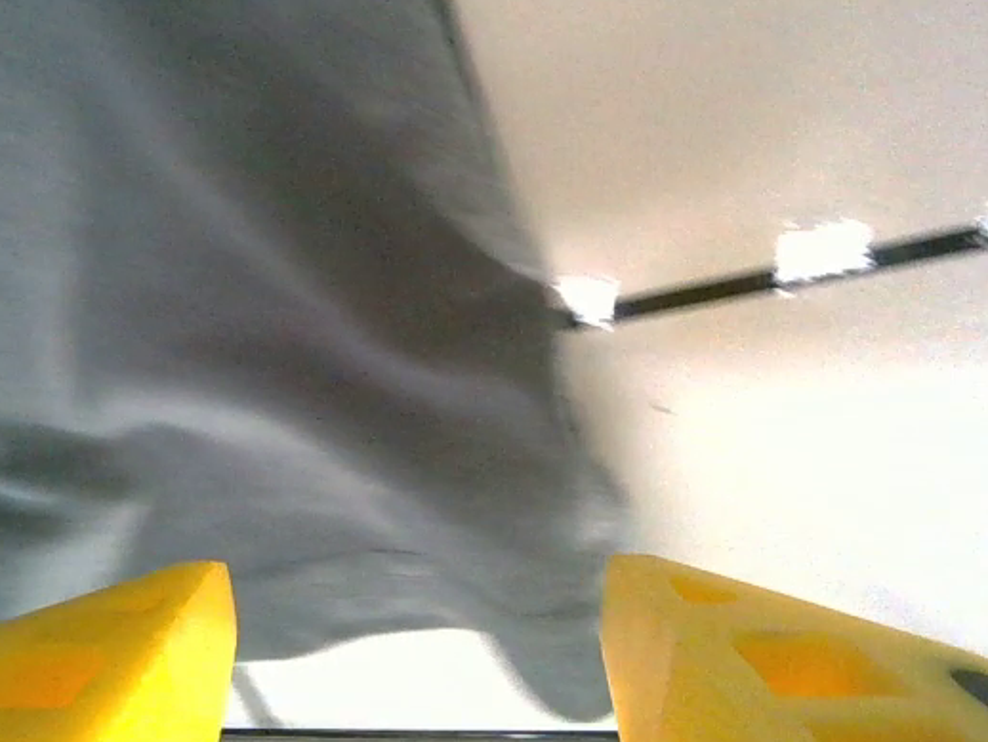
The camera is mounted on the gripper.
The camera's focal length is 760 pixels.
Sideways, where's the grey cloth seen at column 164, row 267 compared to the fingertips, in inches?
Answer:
Looks like 1.8 in left.
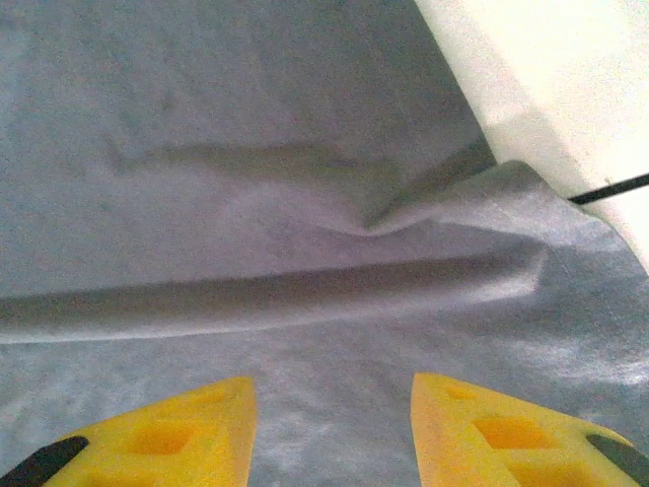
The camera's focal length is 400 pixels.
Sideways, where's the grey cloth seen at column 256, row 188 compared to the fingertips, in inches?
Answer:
Looks like 1.3 in left.
